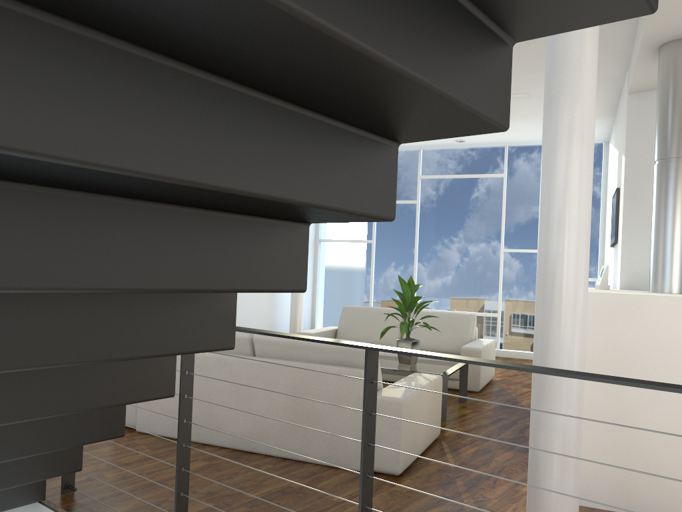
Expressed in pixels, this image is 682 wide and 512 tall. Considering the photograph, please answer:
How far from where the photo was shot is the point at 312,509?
2181 mm

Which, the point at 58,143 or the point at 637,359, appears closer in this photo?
the point at 58,143

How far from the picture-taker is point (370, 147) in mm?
1190

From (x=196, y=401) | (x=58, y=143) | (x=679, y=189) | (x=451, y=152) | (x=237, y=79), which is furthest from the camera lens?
(x=451, y=152)

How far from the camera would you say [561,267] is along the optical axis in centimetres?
171

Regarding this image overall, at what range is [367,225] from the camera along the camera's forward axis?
7.39 m

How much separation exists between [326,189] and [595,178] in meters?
6.10

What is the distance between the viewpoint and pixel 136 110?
77 cm

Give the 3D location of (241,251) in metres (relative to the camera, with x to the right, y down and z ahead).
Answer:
(-0.21, -0.04, 1.25)

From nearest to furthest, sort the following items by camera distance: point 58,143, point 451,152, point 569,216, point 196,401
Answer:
point 58,143 < point 569,216 < point 196,401 < point 451,152

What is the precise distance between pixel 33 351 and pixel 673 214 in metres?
3.12

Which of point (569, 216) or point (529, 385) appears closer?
point (569, 216)

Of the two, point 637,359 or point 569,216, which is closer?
point 569,216

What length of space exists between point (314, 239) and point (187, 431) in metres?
5.82

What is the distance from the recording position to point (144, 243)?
1.06 m

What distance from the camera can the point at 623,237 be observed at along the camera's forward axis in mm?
4087

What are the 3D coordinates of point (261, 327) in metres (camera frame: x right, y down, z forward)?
(-0.86, 0.60, 6.38)

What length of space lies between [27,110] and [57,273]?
1.14 feet

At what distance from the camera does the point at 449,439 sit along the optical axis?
320 cm

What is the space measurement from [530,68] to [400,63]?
12.6 ft

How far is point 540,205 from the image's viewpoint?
1.78m

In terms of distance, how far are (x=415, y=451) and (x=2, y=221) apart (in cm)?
224

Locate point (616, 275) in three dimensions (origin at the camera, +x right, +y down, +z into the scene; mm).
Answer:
(2066, 31, 4429)
